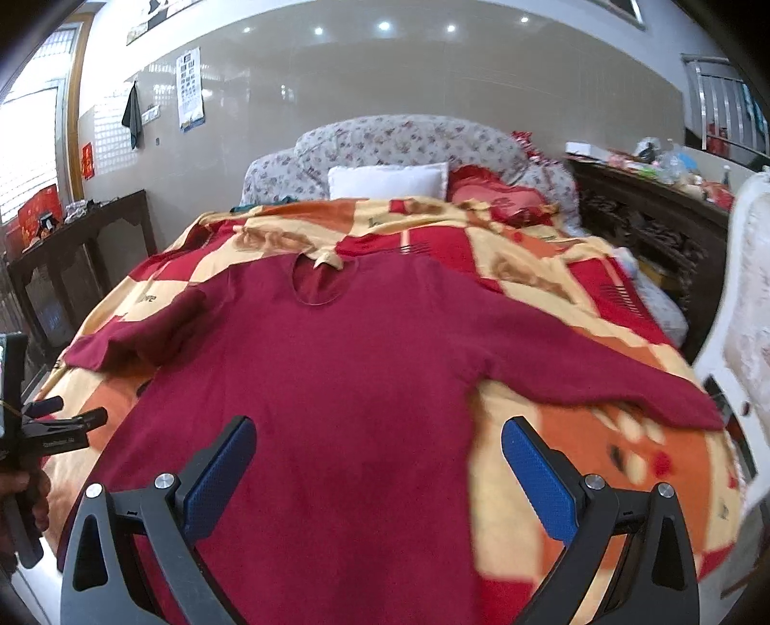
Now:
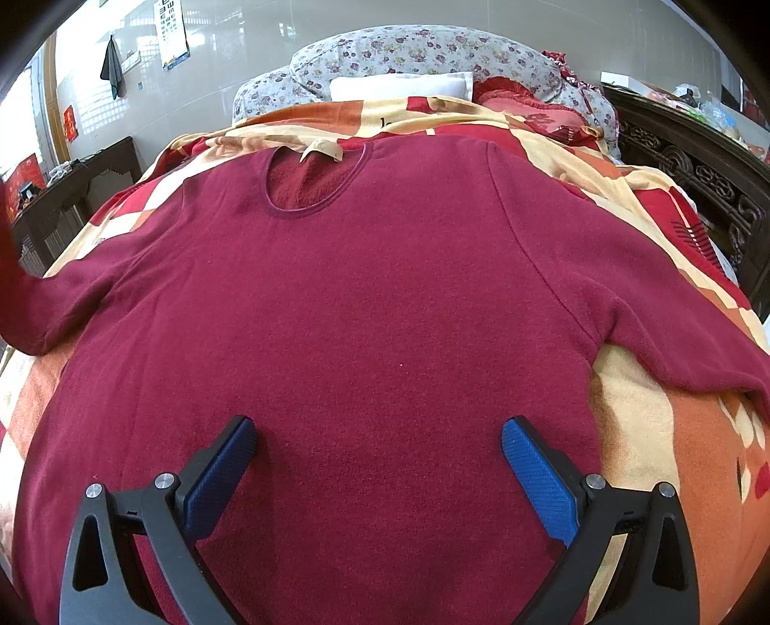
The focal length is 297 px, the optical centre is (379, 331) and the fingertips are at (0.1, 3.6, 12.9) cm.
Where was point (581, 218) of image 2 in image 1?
[485, 308]
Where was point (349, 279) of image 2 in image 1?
[345, 349]
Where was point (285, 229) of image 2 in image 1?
[307, 316]
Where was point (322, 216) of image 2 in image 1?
[331, 309]
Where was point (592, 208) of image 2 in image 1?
[498, 299]
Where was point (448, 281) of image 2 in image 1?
[399, 349]
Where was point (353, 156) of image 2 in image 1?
[349, 266]
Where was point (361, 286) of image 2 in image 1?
[351, 353]
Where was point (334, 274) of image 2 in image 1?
[336, 346]
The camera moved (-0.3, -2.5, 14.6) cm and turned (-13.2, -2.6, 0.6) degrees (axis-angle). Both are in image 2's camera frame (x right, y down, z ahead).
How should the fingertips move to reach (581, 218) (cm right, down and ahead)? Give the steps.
In image 1: (485, 308)
Lens distortion: too large to triangulate
Depth ≈ 15.5 cm
Right of the camera ≈ 13.6 cm
Down from the camera ≈ -7.7 cm
Offset = (right, down, depth) - fingertips = (13.6, -7.7, 15.5) - (0.1, 3.6, 12.9) = (13.5, -11.3, 2.6) cm
If I closed now, would that point be between the fingertips? no
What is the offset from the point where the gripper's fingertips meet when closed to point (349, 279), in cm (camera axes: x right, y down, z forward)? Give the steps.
In image 1: (345, 349)
Lens distortion: too large to triangulate
Depth ≈ 15.7 cm
Right of the camera = (x - centre x) × depth / focal length = (349 - 379) × 15.7 / 297 = -1.6 cm
Down from the camera = (y - centre y) × depth / focal length = (279 - 331) × 15.7 / 297 = -2.7 cm
Offset = (right, down, depth) - fingertips = (-1.6, -2.7, 15.7) - (0.1, 3.6, 12.9) = (-1.7, -6.3, 2.8) cm
If I closed now, would that point be between the fingertips? no
